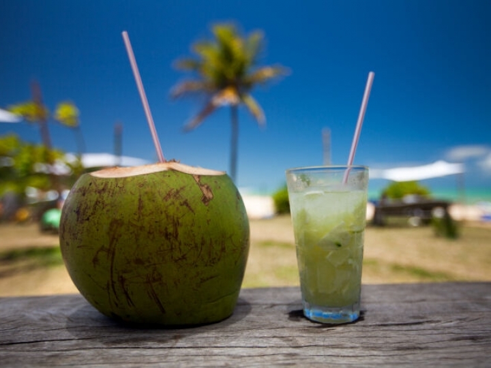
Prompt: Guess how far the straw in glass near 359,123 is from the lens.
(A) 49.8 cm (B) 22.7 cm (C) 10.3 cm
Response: A

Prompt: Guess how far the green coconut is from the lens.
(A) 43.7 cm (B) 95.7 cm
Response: A

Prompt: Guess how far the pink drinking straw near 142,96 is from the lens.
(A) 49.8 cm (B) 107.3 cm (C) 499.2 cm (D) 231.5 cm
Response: A

